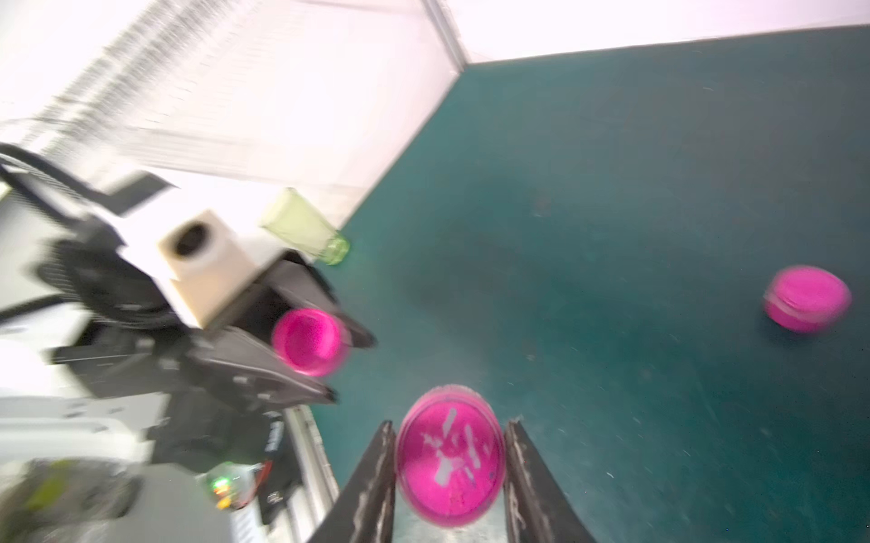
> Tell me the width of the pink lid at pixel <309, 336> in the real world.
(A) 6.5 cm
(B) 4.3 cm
(B)
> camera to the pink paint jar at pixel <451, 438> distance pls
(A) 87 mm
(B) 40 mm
(A)
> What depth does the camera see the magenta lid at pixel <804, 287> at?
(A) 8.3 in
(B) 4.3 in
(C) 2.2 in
(A)
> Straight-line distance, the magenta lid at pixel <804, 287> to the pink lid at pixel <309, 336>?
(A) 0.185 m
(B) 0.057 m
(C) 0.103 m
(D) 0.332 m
(D)
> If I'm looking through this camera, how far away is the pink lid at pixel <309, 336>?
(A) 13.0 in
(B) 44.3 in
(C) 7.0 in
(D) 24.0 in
(C)
